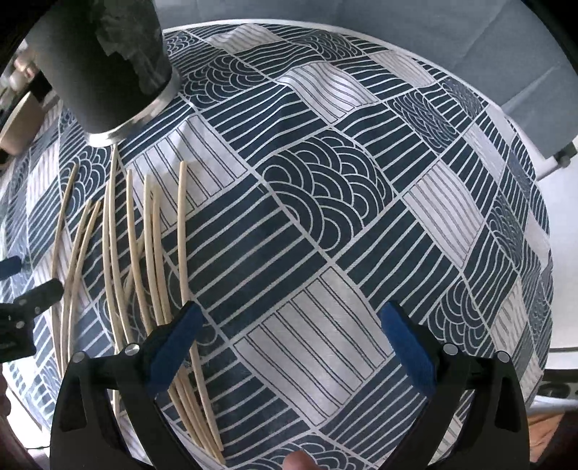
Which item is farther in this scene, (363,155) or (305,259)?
(363,155)

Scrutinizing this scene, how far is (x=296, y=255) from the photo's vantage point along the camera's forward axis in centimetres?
12.5

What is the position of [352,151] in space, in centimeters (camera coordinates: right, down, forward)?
(4.6, -6.4, 14.7)

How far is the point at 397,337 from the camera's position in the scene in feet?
0.280

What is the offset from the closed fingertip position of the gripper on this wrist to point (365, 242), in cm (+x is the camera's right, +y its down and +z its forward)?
(4.6, -3.5, 0.1)

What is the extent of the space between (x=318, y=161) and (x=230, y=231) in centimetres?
7.4

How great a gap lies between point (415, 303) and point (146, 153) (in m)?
0.219

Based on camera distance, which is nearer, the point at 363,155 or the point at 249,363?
the point at 249,363

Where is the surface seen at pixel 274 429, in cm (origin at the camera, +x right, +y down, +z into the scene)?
(-0.8, 11.3, 9.7)

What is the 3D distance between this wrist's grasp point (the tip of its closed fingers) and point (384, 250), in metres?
0.066

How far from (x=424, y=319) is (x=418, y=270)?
0.034 meters

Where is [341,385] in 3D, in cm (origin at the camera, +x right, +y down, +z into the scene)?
(3.1, 8.5, 10.8)

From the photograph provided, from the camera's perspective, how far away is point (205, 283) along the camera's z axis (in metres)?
0.117

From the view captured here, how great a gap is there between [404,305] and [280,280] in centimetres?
8.1

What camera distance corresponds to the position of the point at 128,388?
0.043 m

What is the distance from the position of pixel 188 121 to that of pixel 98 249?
0.387ft

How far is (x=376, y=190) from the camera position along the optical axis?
140mm

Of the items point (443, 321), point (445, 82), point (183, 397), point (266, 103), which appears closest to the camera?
point (183, 397)

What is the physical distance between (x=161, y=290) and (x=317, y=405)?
0.371 ft

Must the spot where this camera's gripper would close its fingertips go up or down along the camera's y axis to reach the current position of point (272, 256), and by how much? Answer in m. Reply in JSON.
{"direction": "up", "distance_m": 0.027}

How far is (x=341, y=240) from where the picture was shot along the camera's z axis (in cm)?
13.0

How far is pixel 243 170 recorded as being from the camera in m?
0.136

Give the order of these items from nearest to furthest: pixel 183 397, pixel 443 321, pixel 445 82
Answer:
1. pixel 183 397
2. pixel 443 321
3. pixel 445 82

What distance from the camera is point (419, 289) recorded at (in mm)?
126

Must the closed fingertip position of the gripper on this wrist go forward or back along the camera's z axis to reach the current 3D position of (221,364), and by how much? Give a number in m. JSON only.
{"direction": "back", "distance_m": 0.023}

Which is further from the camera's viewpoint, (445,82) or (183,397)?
(445,82)

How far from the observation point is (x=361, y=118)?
0.157m
